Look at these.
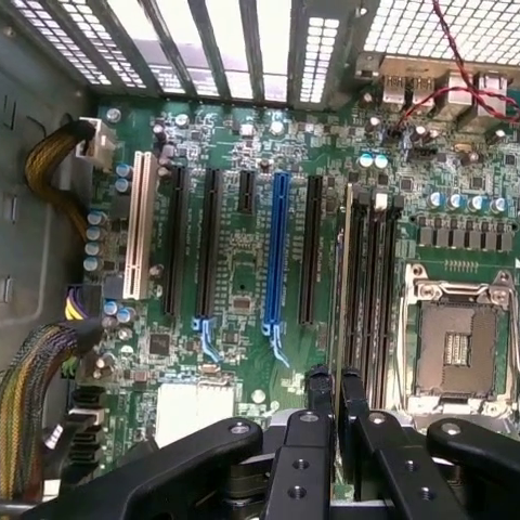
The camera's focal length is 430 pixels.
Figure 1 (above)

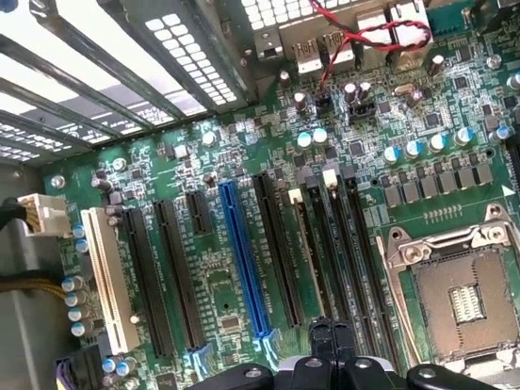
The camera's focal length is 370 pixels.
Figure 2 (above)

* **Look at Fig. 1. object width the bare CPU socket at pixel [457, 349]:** 4.7 cm
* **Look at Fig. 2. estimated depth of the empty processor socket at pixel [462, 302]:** 20.7 cm
